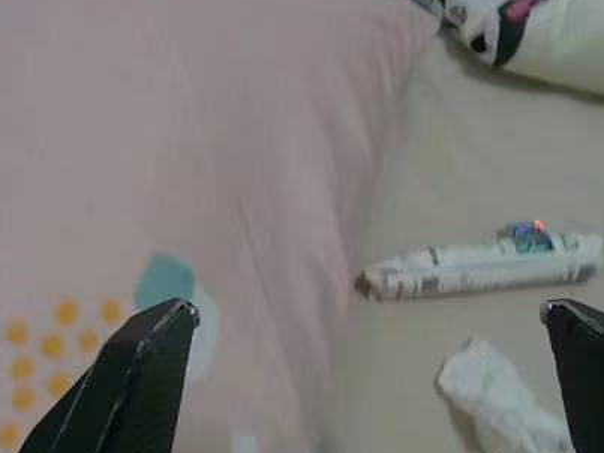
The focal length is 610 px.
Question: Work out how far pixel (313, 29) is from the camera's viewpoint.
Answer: Pixel (313, 29) appears at a camera distance of 0.33 metres.

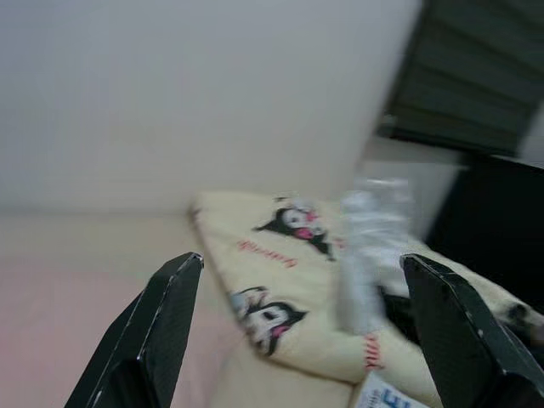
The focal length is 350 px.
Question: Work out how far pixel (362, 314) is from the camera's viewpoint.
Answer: Pixel (362, 314) appears at a camera distance of 0.15 metres.

